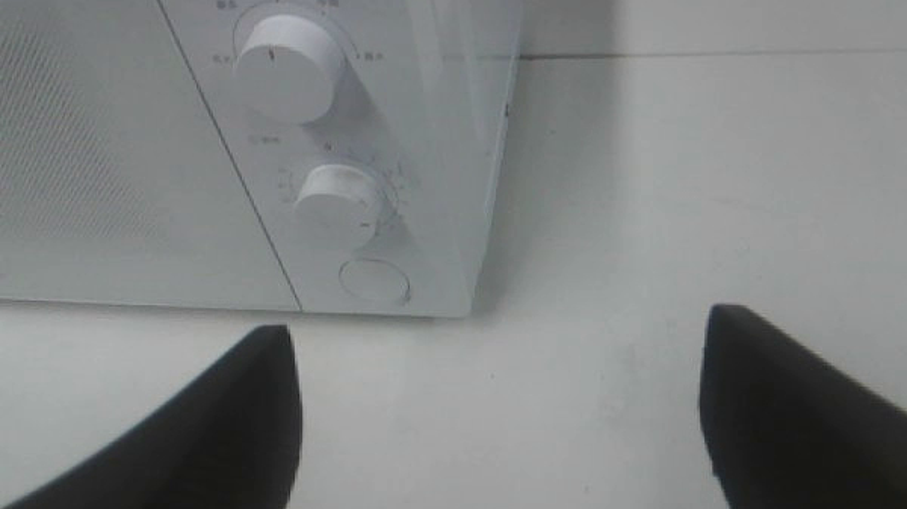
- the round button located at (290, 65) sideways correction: left 6.5 cm
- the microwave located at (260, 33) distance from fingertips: 18.8 cm
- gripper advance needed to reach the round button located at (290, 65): 16.5 cm
